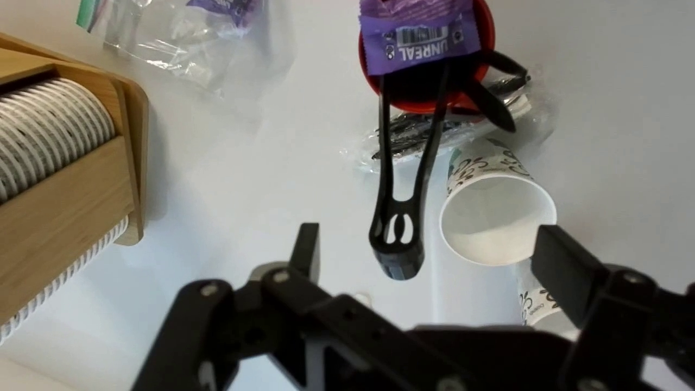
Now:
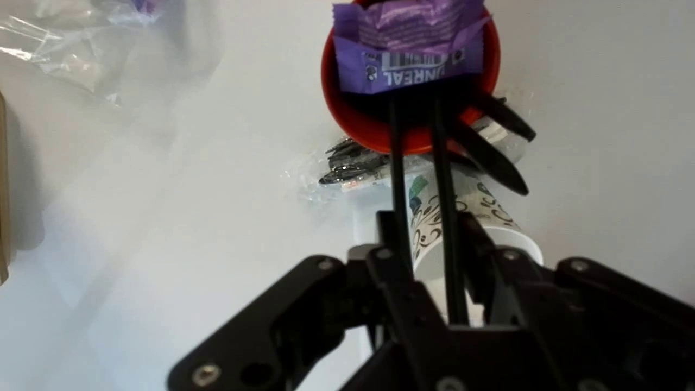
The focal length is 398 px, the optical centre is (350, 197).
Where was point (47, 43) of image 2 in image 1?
[177, 56]
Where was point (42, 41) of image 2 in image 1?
[174, 54]
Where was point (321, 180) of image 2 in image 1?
[372, 154]
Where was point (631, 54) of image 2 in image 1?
[648, 27]
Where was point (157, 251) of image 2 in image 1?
[247, 219]
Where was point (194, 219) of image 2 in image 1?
[275, 192]
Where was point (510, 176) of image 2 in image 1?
[500, 118]
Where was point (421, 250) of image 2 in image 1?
[446, 199]
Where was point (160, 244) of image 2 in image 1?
[249, 213]
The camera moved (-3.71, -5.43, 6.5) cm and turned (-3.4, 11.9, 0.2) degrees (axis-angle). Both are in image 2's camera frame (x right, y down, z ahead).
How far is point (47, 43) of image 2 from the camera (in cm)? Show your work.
In image 1: (177, 56)
Lens distortion: small
Without the rotation = (177, 56) rotated by (3.4, -11.9, -0.2) degrees = (60, 10)
Disparity in y = 10 − 43 = -33 px
Pixels from centre = 10 − 197 = -187 px
Depth = (focal length × move down − pixels from centre × move ahead) / disparity = (398 × (-5.43) − (-187) × 6.5) / (-33) = (-2161.14 − (-1215.5)) / (-33) = -945.64 / (-33) = 28.7 cm
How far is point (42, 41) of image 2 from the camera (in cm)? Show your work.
In image 1: (174, 54)
Lens distortion: small
Without the rotation = (174, 54) rotated by (3.4, -11.9, -0.2) degrees = (56, 7)
Disparity in y = 7 − 41 = -34 px
Pixels from centre = 7 − 197 = -190 px
Depth = (focal length × move down − pixels from centre × move ahead) / disparity = (398 × (-5.43) − (-190) × 6.5) / (-34) = (-2161.14 − (-1235)) / (-34) = -926.14 / (-34) = 27.2 cm
